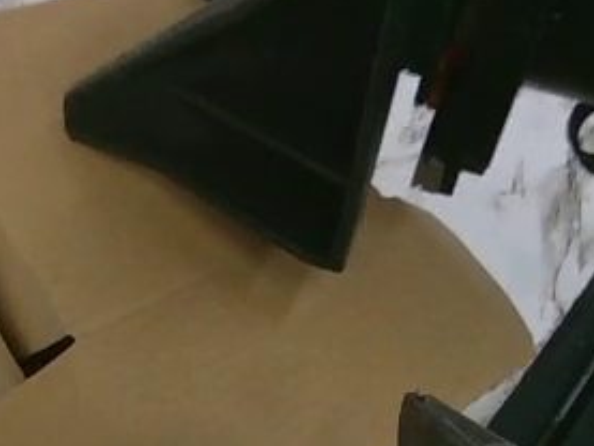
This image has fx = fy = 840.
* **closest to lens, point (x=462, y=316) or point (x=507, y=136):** Point (x=462, y=316).
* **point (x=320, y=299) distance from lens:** 21.0 centimetres.
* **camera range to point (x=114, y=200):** 20.4 centimetres.
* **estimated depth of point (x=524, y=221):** 41.4 centimetres.
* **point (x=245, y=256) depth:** 20.8 centimetres.
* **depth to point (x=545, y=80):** 18.8 centimetres.
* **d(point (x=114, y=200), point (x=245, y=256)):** 3.5 centimetres.
